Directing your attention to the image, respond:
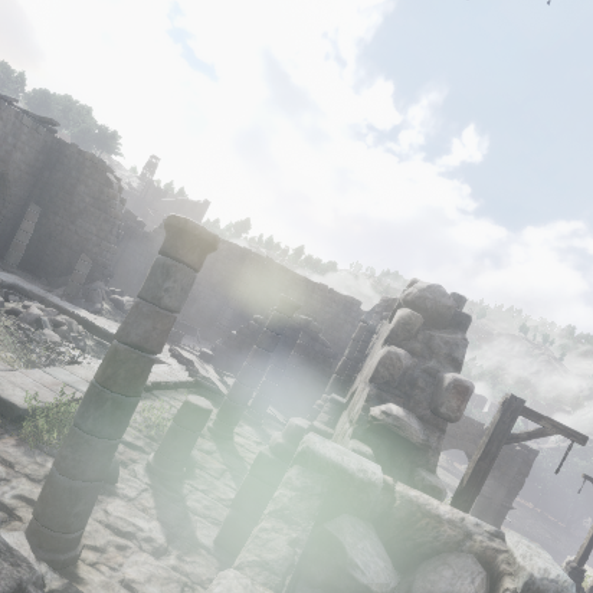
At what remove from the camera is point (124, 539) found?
5745 mm

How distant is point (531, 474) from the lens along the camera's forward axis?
65.8 metres

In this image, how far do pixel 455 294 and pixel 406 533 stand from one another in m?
4.18

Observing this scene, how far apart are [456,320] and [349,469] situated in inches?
129

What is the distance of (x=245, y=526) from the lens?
6.66 m

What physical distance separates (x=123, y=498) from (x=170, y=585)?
1849 mm

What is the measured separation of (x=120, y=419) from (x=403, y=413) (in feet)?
9.80

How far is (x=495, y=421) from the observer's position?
849 cm

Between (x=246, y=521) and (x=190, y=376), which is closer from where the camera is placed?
(x=246, y=521)

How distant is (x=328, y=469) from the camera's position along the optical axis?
2.37m

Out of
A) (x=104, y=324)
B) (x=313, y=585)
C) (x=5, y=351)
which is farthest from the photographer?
(x=104, y=324)

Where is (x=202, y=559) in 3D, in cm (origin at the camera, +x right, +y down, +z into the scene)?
(-133, 373, 616)

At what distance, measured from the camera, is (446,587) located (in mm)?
2094

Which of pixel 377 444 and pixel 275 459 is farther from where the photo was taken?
pixel 275 459

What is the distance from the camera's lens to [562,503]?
6636cm

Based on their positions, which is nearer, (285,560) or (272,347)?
(285,560)

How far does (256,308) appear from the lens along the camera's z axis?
31802 mm

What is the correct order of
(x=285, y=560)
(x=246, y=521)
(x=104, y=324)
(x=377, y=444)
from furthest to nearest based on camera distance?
(x=104, y=324)
(x=246, y=521)
(x=377, y=444)
(x=285, y=560)

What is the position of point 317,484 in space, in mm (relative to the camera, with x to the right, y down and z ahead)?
(106, 967, 2285)

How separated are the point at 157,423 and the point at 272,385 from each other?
5.23 metres

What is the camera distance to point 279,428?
15.8m

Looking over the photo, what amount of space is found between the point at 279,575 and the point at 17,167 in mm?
26129

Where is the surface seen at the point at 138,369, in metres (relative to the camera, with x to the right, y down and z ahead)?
(-1.67, 0.79, 4.77)
